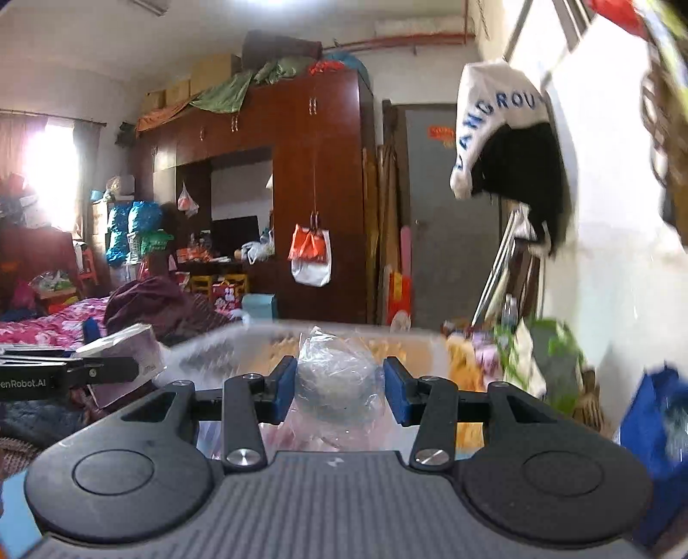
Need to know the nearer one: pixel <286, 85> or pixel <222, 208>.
pixel <286, 85>
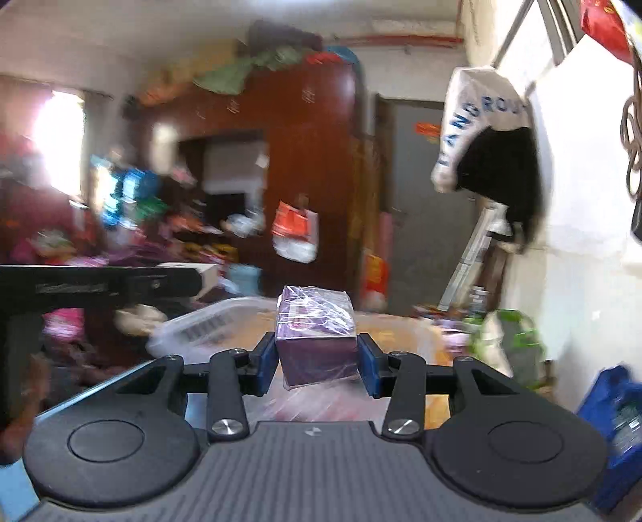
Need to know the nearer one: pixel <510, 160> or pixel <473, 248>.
pixel <510, 160>
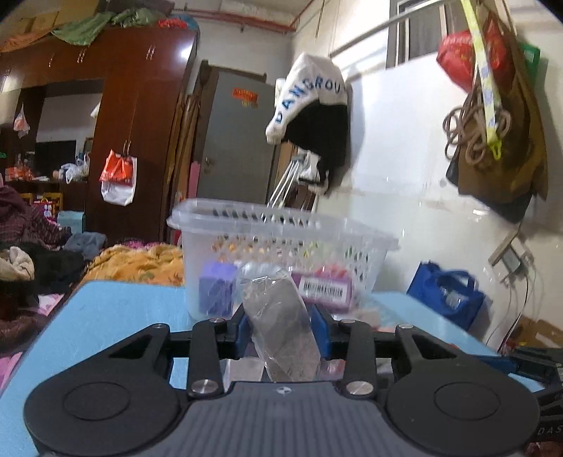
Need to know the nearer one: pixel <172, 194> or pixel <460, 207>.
pixel <460, 207>
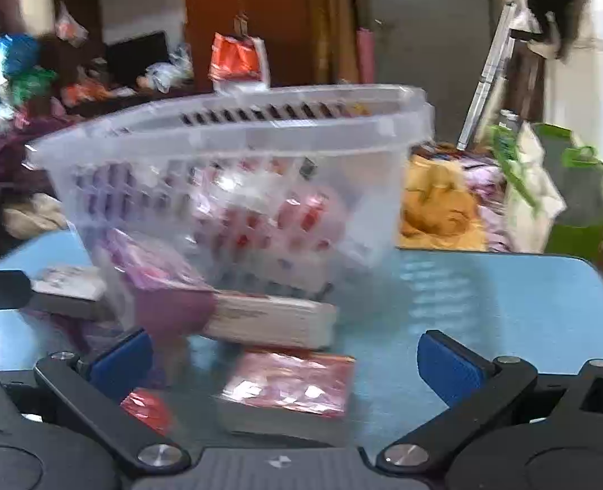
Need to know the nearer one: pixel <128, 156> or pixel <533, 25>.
pixel <128, 156>
